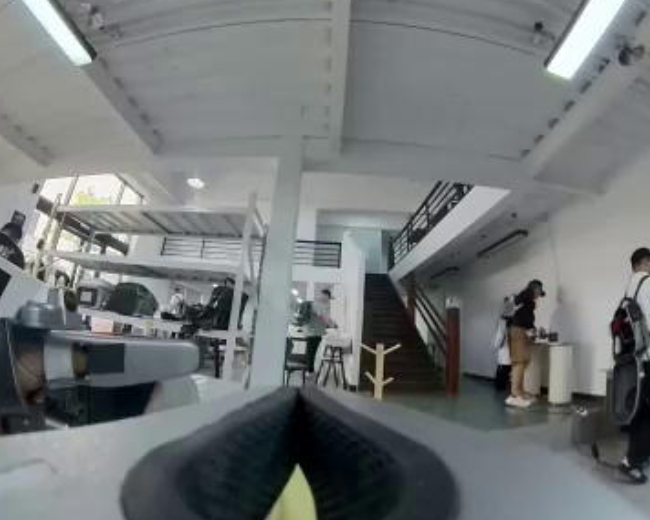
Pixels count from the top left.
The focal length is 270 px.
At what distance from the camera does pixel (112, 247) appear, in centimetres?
The camera is separated from pixel (112, 247) by 657.6cm.
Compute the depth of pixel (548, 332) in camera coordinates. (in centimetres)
The camera sees pixel (548, 332) at a depth of 359.1cm.
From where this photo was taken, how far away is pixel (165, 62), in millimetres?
The depth of pixel (165, 62) is 1758mm.
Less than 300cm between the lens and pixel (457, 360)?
no
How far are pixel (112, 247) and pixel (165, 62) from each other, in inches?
In the real scene, pixel (112, 247) and pixel (165, 62) are separated by 271.4in, point to point.
